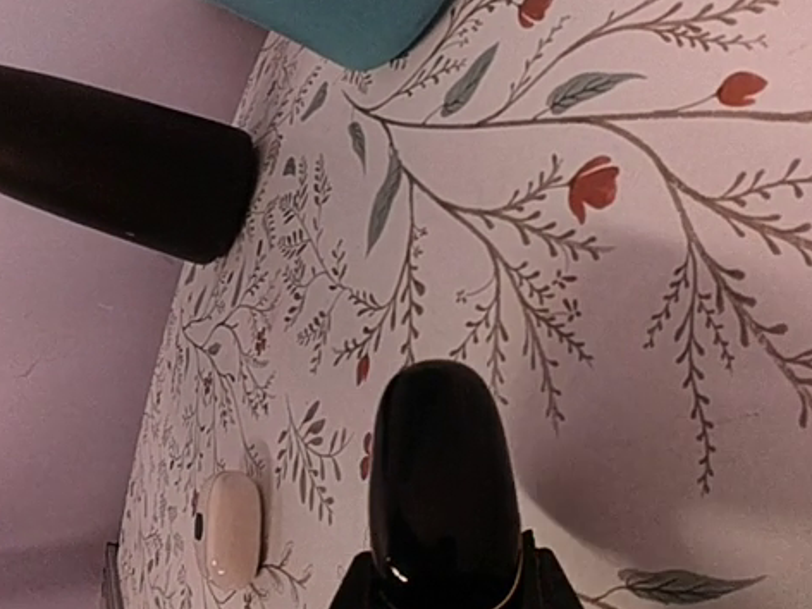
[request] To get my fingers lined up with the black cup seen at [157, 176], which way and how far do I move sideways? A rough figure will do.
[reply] 18 centimetres to the left or so.
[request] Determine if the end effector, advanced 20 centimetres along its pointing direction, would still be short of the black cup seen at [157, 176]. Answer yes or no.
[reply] Yes.
